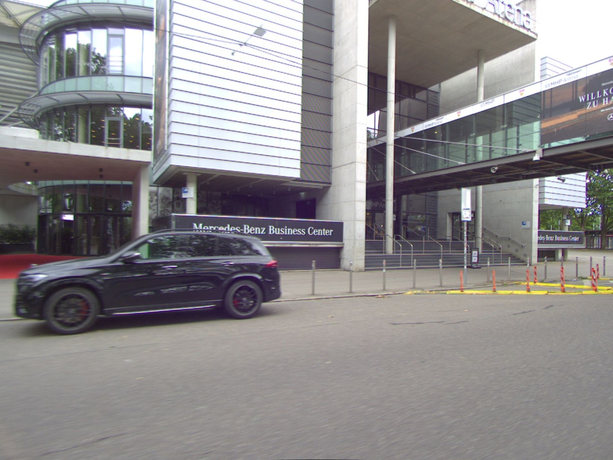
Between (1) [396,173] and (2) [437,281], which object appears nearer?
(2) [437,281]

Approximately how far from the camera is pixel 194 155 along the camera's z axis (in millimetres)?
15566

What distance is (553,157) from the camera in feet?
53.5

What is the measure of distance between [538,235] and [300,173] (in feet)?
63.1

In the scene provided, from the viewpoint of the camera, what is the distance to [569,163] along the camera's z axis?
16.8 meters

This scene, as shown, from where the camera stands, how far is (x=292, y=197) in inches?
936

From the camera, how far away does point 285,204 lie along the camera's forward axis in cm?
2487

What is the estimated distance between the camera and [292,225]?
17.7 meters

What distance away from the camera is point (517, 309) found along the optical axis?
8.17m

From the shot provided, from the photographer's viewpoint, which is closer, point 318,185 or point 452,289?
point 452,289

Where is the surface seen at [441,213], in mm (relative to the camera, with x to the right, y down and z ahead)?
(11452, -1326, 31400)

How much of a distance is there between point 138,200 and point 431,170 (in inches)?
568

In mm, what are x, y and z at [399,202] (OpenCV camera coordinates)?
(7376, -2094, 29732)

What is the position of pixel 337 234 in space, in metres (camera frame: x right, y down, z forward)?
(1.58, 0.22, 18.82)

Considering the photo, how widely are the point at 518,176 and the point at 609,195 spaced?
44911 millimetres

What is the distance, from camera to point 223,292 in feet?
25.1

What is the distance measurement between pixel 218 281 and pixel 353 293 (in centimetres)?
527

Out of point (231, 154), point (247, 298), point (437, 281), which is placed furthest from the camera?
point (231, 154)

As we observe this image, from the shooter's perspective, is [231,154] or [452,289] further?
[231,154]

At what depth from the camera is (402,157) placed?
23.1 meters

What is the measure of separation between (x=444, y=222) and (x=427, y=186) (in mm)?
6043

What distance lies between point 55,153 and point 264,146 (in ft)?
25.7

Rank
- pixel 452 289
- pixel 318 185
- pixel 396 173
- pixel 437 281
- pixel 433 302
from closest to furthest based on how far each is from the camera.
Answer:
pixel 433 302 < pixel 452 289 < pixel 437 281 < pixel 318 185 < pixel 396 173
